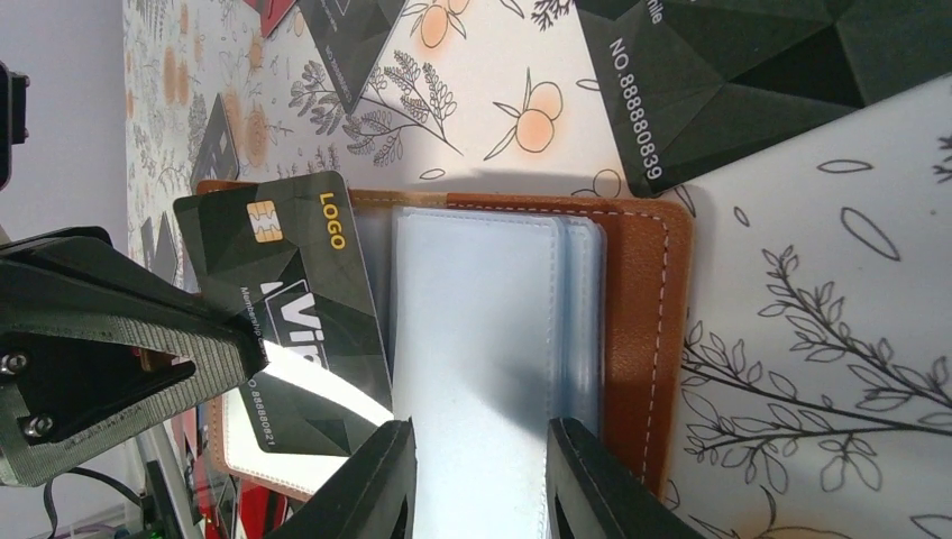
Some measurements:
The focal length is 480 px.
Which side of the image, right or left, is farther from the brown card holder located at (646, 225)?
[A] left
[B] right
[A]
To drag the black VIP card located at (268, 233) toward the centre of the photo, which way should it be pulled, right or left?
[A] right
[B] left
[A]
